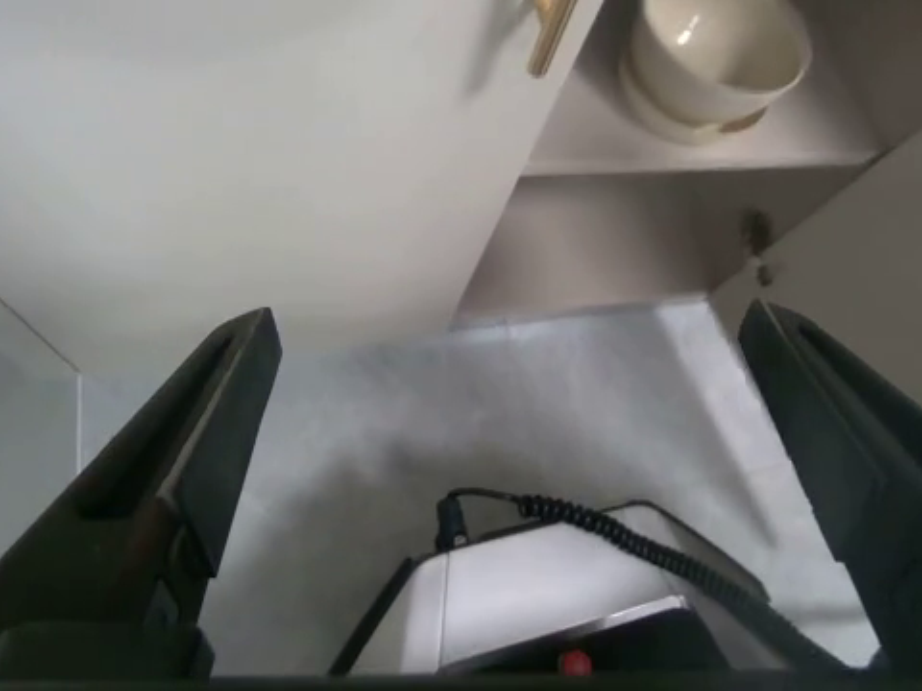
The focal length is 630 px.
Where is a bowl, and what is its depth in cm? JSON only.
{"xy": [713, 56], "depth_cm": 58.8}
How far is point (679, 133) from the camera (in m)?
0.549
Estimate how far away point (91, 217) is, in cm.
43.7
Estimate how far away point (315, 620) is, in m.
0.715
